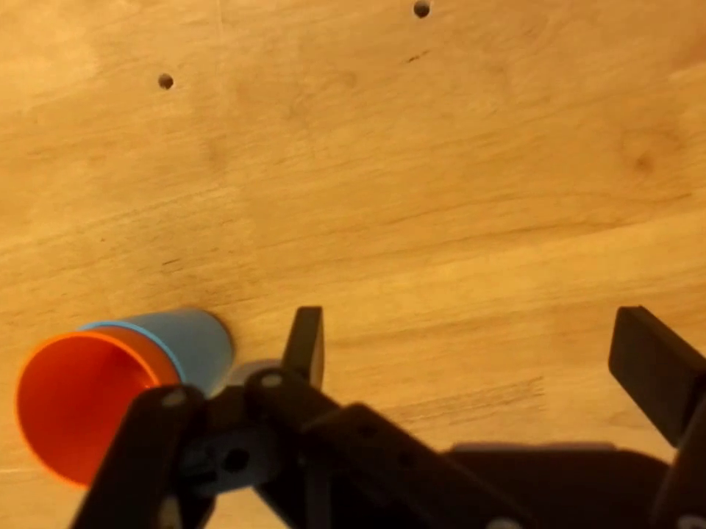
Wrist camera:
If I'm looking through this camera, how far away is the spot at (92, 62)?
[A] 483 millimetres [B] 677 millimetres [C] 344 millimetres
-> C
Which of the two, the spot at (290, 39) or the spot at (535, 470), is further from the camera?
[A] the spot at (535, 470) [B] the spot at (290, 39)
-> B
How far does the camera sit from the spot at (266, 42)?
[A] 322 millimetres [B] 520 millimetres
-> A
400 millimetres: is the spot at (315, 34) farther than that from the camera?
[A] No [B] Yes
-> A
depth from camera for the spot at (325, 95)
[A] 157 millimetres [B] 319 millimetres
-> B
what is distance of the spot at (221, 92) to the camera
[A] 488 millimetres [B] 331 millimetres
-> B
dist the spot at (221, 92) to the spot at (325, 95)?
[A] 33 millimetres [B] 64 millimetres
-> B
Q: distance between the spot at (92, 62) and the spot at (290, 39)?
[A] 195 millimetres [B] 128 millimetres
-> B
